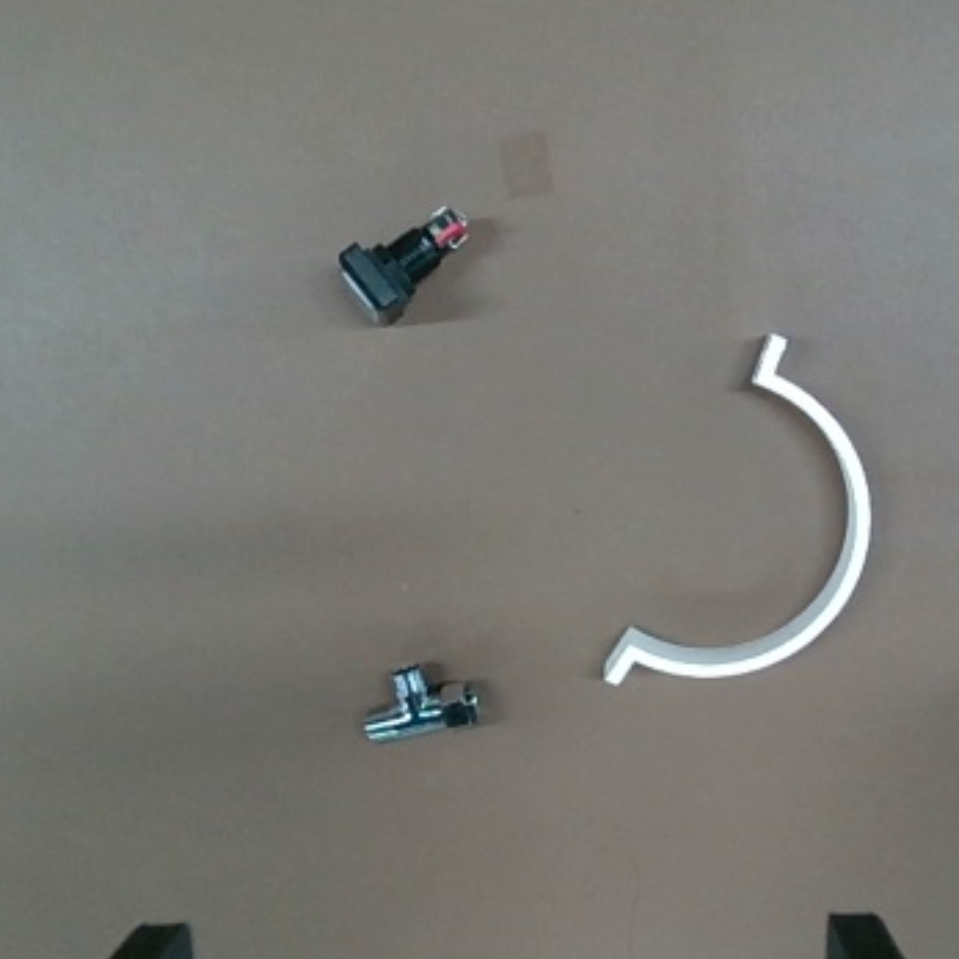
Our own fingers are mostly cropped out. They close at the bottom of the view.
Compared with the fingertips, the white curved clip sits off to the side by 2.5 inches right.
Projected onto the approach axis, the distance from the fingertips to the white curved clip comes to 15.3 inches.
